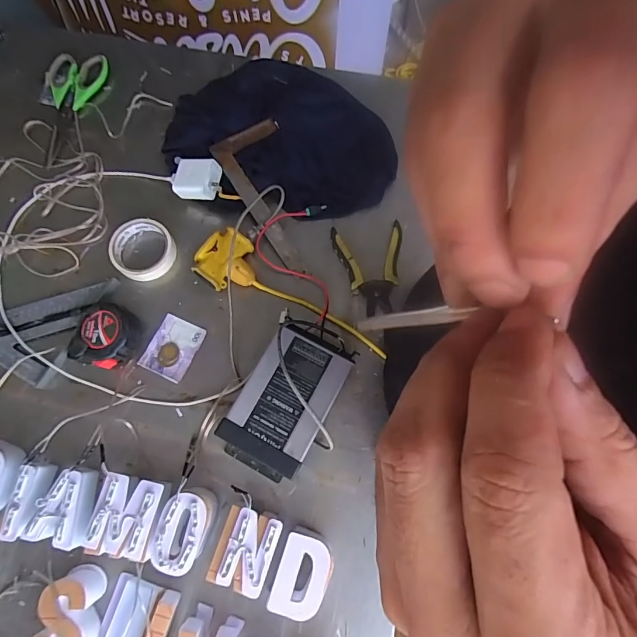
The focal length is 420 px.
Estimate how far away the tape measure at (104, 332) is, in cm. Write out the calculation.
Edges: (120, 306), (97, 367)
Real size ≈ 8.9 cm
Apparent size = √((120 - 97)² + (367 - 306)²) = 65 px
Depth = focal length · real size / apparent size = 420 · 8.9 / 65 = 57.5 cm
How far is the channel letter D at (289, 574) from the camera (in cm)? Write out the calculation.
Edges: (315, 537), (289, 619)
Real size ≈ 10.1 cm
Apparent size = √((315 - 289)² + (619 - 537)²) = 86 px
Depth = focal length · real size / apparent size = 420 · 10.1 / 86 = 49.3 cm
